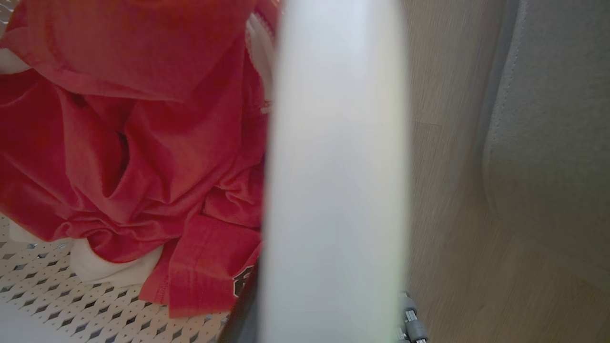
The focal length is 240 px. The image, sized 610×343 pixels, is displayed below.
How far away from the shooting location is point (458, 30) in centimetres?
32.5

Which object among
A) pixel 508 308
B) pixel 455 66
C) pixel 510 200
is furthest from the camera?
pixel 508 308

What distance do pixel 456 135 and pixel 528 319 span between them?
1.194 feet

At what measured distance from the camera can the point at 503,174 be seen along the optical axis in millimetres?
225

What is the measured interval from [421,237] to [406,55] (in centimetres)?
28.6

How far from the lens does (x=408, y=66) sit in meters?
0.341

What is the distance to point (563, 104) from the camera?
173 mm

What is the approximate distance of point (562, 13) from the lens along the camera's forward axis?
7.34 inches

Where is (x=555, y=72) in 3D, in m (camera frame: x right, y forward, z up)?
(0.210, 0.186, 0.082)

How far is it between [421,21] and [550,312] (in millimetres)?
534

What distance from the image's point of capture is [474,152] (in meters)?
0.342

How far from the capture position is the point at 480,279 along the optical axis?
0.390 m

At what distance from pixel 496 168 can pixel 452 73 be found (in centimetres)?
17.0

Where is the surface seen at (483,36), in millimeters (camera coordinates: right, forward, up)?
(252, 321, 188)

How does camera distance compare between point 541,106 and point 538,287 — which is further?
point 538,287

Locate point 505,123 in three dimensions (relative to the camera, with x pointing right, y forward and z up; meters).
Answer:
(0.195, 0.223, 0.046)

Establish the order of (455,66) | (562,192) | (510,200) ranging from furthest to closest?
(455,66) > (510,200) > (562,192)

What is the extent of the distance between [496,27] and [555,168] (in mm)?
262

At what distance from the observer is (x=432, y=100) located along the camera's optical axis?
341 millimetres

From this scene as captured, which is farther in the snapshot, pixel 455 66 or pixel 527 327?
pixel 527 327

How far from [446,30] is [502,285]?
42.1 centimetres

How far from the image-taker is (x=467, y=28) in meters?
0.322

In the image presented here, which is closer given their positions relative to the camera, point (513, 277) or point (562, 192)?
point (562, 192)
